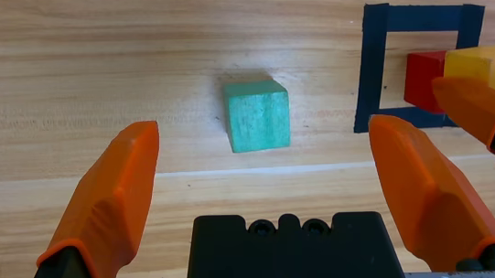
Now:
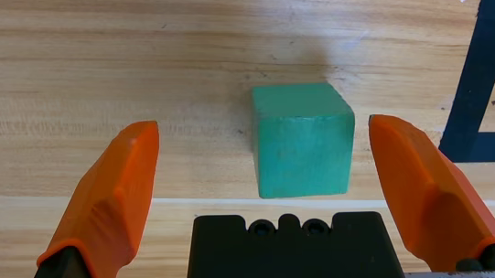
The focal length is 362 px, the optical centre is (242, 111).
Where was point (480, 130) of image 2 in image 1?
[380, 107]
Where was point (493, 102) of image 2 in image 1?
[385, 87]
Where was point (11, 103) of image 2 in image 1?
[57, 107]
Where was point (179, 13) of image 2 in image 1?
[172, 39]
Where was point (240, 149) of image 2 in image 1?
[218, 130]
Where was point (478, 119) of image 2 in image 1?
[377, 99]
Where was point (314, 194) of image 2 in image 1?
[268, 147]
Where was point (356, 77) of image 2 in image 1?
[291, 75]
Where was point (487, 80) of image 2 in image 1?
[377, 73]
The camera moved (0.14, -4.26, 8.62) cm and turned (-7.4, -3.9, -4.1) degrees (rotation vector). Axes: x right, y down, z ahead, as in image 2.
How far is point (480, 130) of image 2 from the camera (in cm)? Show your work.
In image 1: (380, 107)
Lens distortion: small
With the camera's turn undone = (380, 107) rotated by (7.4, 3.9, 4.1) degrees = (412, 70)
Shift in x = 412 - 480 = -68 px
Pixels from centre = 412 - 242 = 170 px
Depth = (focal length * move right - pixels from centre * move ahead) / shift = (362 * 0.14 - 170 * 8.62) / (-68) = (50.68 - 1465.4) / (-68) = -1414.72 / (-68) = 20.8 cm
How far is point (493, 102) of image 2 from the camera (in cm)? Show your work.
In image 1: (385, 87)
Lens distortion: small
With the camera's turn undone = (385, 87) rotated by (7.4, 3.9, 4.1) degrees = (420, 50)
Shift in x = 420 - 493 = -73 px
Pixels from centre = 420 - 242 = 178 px
Depth = (focal length * move right - pixels from centre * move ahead) / shift = (362 * 0.14 - 178 * 8.62) / (-73) = (50.68 - 1534.36) / (-73) = -1483.68 / (-73) = 20.3 cm
